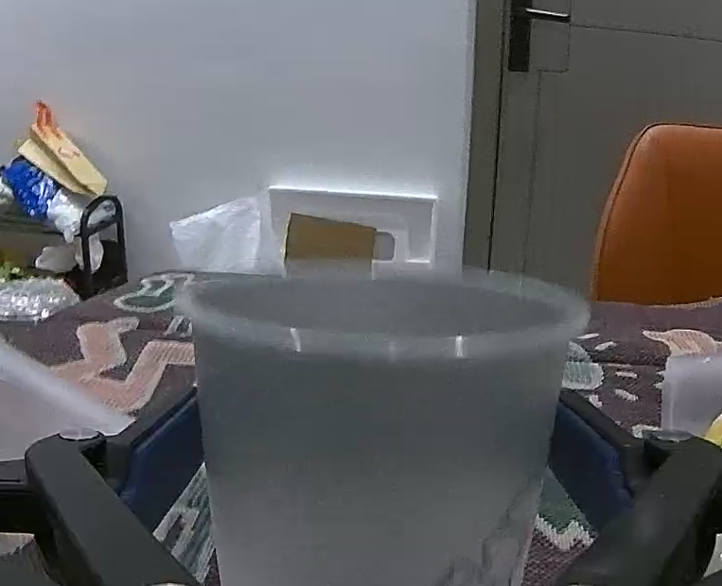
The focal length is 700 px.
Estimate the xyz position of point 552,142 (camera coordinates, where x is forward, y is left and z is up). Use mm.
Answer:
(1749, -494, 385)

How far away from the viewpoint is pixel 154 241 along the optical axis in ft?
6.72

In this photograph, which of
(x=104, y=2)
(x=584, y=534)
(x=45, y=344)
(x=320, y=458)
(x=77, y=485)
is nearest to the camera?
(x=77, y=485)

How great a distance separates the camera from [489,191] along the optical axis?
1822 millimetres

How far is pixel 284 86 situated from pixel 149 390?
1490mm

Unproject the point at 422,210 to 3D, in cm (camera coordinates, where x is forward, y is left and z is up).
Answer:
(184.7, -16.2, 21.7)

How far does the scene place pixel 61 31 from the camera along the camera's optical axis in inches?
73.81

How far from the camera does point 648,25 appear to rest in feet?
5.24

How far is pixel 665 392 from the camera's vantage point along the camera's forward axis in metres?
0.41

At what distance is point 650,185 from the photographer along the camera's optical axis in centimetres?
81.4

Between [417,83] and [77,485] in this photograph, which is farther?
[417,83]

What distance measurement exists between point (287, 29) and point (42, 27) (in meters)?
0.79

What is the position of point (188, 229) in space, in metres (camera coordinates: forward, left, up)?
(1.803, 0.449, 0.163)

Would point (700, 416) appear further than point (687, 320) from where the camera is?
No

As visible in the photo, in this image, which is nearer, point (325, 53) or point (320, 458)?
point (320, 458)

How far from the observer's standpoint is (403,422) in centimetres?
11.2

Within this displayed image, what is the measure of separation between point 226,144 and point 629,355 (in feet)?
5.17

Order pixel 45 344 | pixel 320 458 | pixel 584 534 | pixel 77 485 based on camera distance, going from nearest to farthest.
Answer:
pixel 77 485
pixel 320 458
pixel 584 534
pixel 45 344

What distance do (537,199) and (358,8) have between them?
2.250 ft

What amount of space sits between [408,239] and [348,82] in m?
0.45

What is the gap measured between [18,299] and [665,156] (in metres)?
1.29

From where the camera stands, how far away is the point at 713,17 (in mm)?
1554

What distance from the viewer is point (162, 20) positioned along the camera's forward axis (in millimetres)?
1819
